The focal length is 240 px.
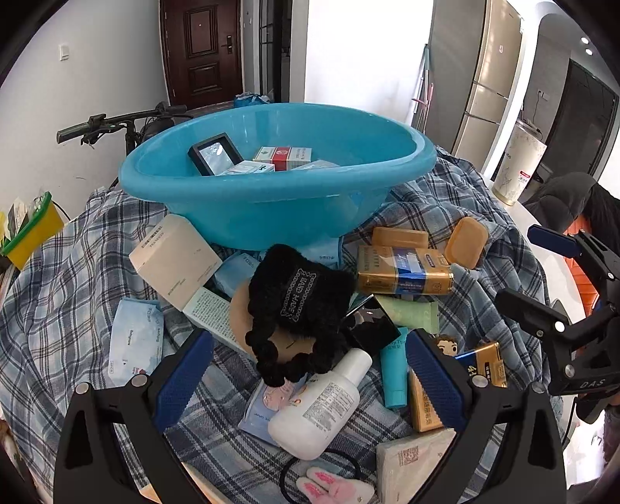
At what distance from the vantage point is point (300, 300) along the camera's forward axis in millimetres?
137

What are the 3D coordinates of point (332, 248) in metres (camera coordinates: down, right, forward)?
(-0.013, 0.022, 0.230)

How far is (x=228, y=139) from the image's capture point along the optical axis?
0.323m

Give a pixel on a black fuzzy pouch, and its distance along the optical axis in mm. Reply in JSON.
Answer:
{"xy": [298, 295], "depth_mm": 137}

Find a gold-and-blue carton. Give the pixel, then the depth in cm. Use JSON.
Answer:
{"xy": [403, 271], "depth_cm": 18.9}

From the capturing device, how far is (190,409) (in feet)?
0.436

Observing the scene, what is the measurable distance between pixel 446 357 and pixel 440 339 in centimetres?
11.6

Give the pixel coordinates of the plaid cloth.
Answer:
[58,302]

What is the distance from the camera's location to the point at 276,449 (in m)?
0.128

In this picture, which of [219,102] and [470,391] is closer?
[470,391]

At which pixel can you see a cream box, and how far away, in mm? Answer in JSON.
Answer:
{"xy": [174, 260], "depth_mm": 168}

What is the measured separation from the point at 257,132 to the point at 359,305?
33.5 cm

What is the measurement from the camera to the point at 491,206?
1.117 ft

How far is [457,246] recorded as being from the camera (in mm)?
230

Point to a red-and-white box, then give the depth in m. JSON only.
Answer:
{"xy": [283, 154], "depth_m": 0.341}

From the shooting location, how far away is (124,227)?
25.9cm

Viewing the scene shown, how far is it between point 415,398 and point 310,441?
0.085m

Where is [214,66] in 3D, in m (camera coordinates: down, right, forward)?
(-2.983, -1.464, 2.511)

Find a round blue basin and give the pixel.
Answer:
(271, 202)

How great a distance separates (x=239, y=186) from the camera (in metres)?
0.113

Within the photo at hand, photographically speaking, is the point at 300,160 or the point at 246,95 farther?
the point at 246,95

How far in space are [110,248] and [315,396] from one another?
11.09 inches
